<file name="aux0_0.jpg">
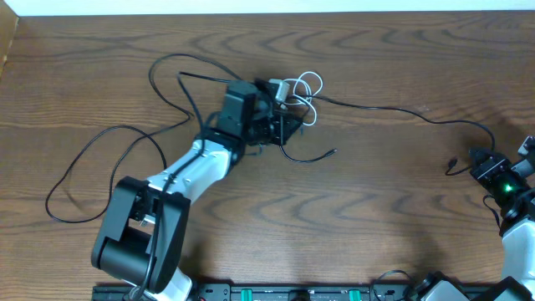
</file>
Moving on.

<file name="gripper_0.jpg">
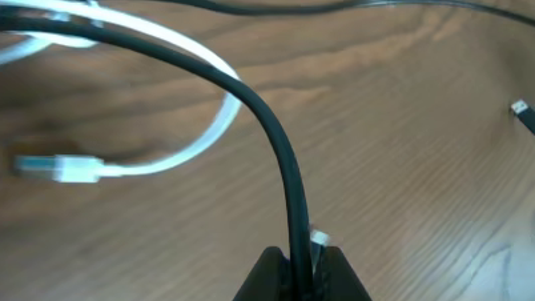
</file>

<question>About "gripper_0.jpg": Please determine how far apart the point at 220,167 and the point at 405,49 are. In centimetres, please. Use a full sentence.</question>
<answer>Measured in 3D, the distance from the point at 220,167 to the point at 405,49 is 19.0 cm.</answer>
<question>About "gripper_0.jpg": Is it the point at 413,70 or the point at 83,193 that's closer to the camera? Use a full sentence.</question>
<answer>Weighing the point at 413,70 against the point at 83,193 for camera distance, the nearer is the point at 83,193.</answer>
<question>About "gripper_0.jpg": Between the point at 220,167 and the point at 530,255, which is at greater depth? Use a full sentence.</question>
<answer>Between the point at 220,167 and the point at 530,255, the object deeper in the scene is the point at 530,255.</answer>
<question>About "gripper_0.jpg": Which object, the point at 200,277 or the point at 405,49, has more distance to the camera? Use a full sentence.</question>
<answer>Between the point at 200,277 and the point at 405,49, the object deeper in the scene is the point at 405,49.</answer>
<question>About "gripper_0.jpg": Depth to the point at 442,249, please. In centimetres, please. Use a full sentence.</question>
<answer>From the look of it, the point at 442,249 is 29.3 cm from the camera.</answer>
